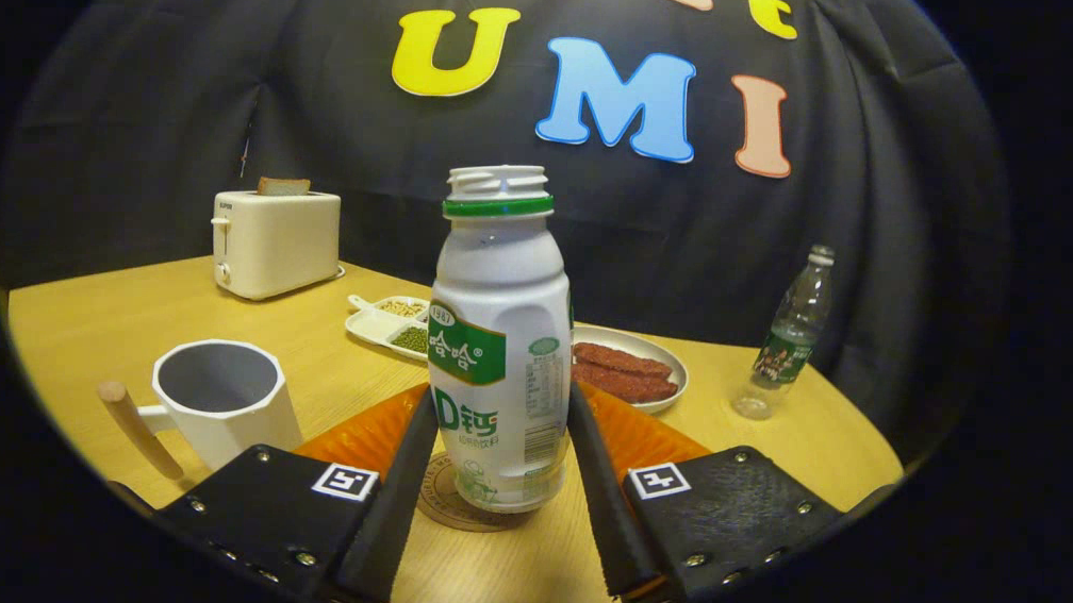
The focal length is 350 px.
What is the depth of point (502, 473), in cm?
11.5
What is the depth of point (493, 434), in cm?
11.1
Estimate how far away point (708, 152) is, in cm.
65.9
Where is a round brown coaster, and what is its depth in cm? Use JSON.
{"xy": [444, 504], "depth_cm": 16.0}
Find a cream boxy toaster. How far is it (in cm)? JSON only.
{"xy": [274, 230], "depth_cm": 47.3}
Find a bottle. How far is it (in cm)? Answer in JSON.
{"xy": [501, 320], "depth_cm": 10.2}
